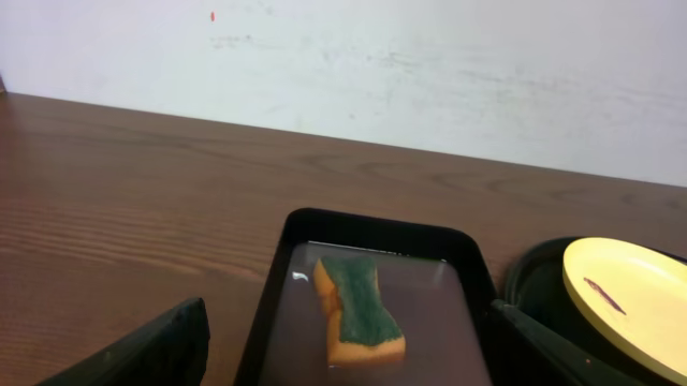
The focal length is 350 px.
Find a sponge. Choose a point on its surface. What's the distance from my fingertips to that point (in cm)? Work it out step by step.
Where the fingertips would meet: pixel (342, 316), depth ≈ 9.5 cm
Sponge: pixel (366, 339), depth ≈ 24.6 cm
Forward = object depth - fingertip depth = 24.6 - 9.5 = 15.1 cm
Right of the fingertips ≈ 1.5 cm
Down from the fingertips ≈ 6.9 cm
Distance = sqrt(forward^2 + right^2 + down^2) = sqrt(15.1^2 + 1.5^2 + 6.9^2) = 16.7 cm
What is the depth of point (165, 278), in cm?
30.1
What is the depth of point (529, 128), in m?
0.60
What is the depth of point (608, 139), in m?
0.61
